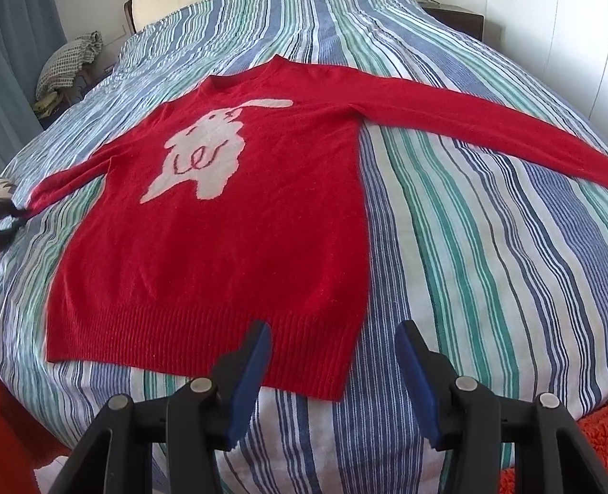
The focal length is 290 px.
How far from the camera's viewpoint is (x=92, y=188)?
36.4 centimetres

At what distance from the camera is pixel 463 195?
22.8 centimetres

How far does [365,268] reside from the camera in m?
0.196

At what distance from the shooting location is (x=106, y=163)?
1.230ft

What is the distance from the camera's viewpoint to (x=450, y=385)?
0.072m

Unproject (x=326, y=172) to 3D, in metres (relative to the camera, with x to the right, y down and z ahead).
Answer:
(0.019, -0.065, 0.254)

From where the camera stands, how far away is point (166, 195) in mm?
283

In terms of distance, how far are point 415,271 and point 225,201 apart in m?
0.171

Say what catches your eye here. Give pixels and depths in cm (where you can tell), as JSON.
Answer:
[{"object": "folded checked cloth", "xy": [70, 57]}, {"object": "red sweater", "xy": [242, 210], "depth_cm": 24.6}]

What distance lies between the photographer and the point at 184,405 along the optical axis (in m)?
0.067

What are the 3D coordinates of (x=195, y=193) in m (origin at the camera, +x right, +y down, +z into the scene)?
(-0.107, -0.052, 0.272)

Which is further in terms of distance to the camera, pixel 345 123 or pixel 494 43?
pixel 494 43

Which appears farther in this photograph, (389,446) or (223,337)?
(223,337)

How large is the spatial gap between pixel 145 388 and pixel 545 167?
0.422 metres

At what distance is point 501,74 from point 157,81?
0.889 metres

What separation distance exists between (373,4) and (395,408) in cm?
146.0

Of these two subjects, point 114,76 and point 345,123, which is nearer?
point 345,123

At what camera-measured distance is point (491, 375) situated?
14.2 centimetres
